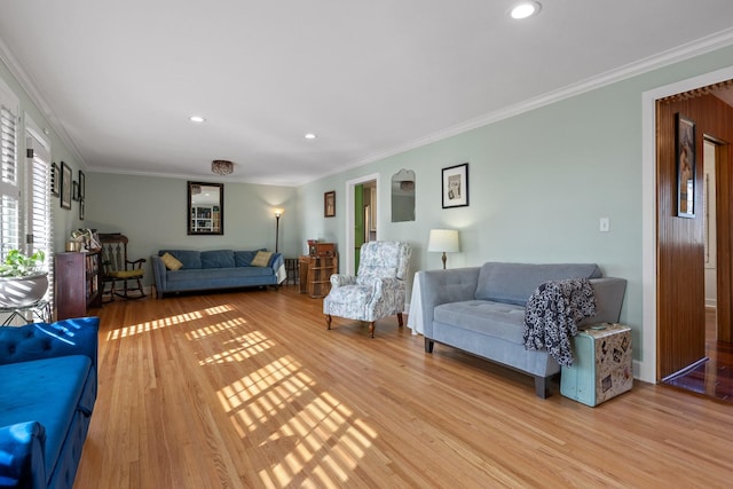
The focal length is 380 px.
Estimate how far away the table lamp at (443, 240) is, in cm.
411.3
